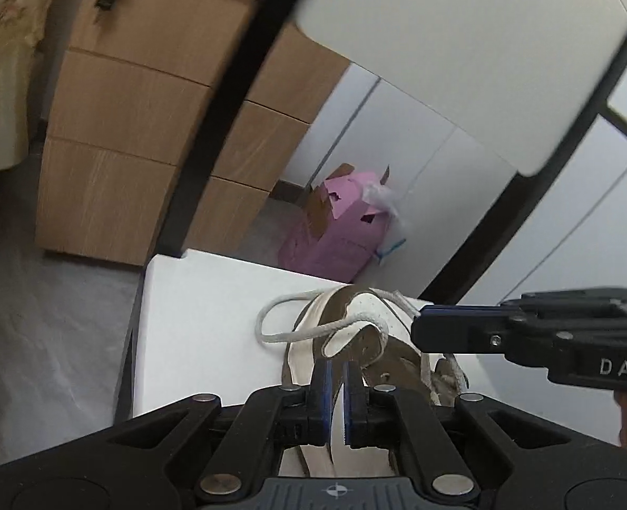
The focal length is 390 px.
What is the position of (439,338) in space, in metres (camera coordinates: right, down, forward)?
(0.056, 0.037, 0.167)

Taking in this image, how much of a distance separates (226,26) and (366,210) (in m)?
0.481

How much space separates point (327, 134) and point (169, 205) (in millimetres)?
959

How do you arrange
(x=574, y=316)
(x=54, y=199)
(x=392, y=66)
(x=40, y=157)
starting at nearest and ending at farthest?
(x=574, y=316), (x=392, y=66), (x=54, y=199), (x=40, y=157)

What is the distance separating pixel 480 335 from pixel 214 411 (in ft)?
0.379

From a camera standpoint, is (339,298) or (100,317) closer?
(339,298)

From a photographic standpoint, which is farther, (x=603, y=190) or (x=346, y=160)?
(x=346, y=160)

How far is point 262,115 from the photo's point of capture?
1.910 ft

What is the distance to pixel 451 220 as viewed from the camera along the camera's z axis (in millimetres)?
752

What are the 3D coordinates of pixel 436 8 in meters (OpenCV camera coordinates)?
(0.086, -0.181, 0.236)

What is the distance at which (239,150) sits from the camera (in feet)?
2.024

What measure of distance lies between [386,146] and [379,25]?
752 millimetres

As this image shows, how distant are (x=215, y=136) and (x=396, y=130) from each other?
783mm

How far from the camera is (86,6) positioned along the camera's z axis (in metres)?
0.372

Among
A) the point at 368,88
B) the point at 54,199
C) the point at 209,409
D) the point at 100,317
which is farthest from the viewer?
the point at 368,88

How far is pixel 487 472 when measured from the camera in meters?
0.067

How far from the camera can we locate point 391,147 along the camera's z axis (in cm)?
95.1

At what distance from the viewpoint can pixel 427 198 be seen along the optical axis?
2.694ft

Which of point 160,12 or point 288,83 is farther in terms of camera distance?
point 288,83

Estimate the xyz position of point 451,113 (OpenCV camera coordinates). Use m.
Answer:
(0.112, -0.118, 0.297)

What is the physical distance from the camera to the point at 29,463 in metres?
0.054

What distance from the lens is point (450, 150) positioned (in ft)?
2.577

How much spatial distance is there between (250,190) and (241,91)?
44.8cm
